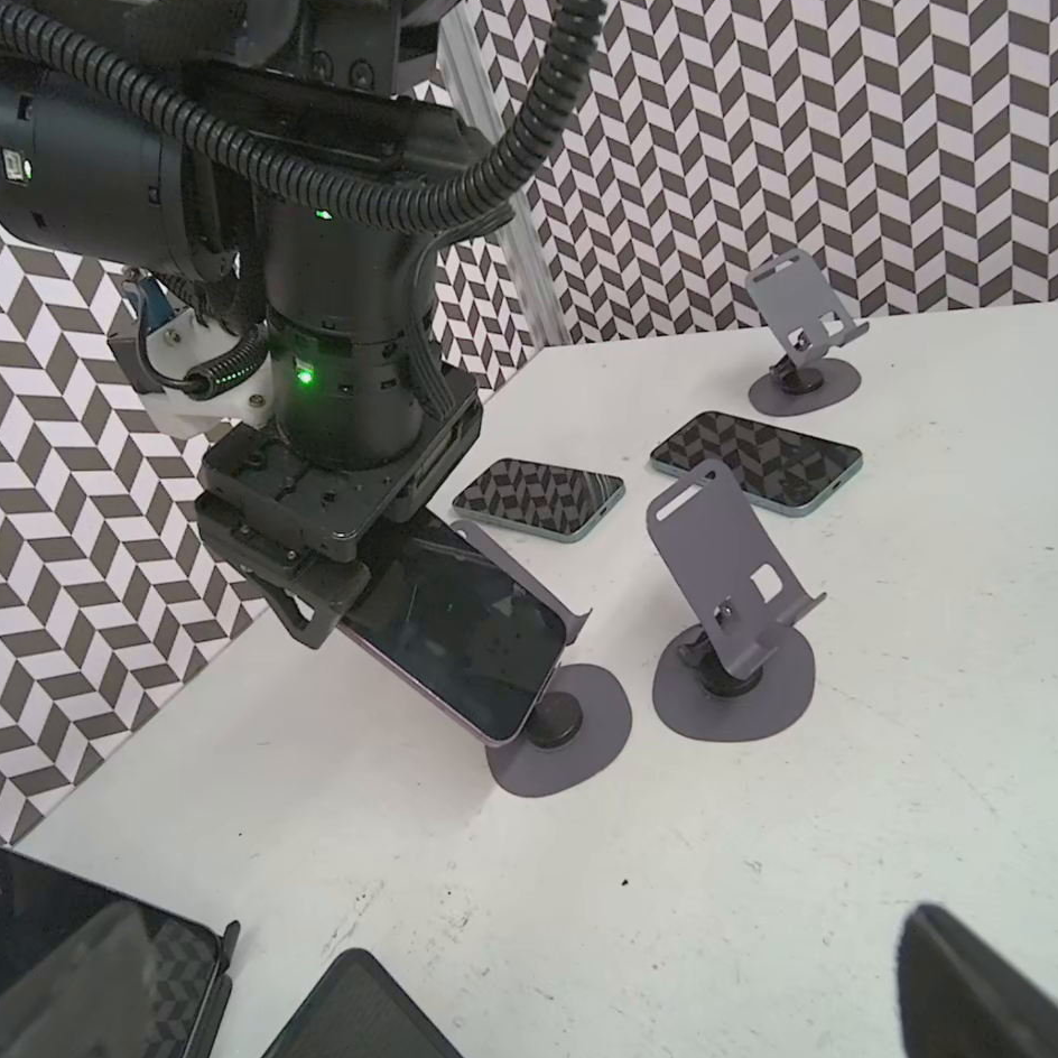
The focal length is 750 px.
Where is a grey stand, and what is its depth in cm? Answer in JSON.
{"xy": [579, 722], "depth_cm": 41.2}
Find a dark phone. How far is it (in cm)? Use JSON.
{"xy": [543, 498], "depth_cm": 60.4}
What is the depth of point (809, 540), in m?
0.464
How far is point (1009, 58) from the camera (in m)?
0.567
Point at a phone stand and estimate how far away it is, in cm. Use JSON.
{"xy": [736, 666], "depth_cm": 34.8}
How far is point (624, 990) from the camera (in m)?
0.297
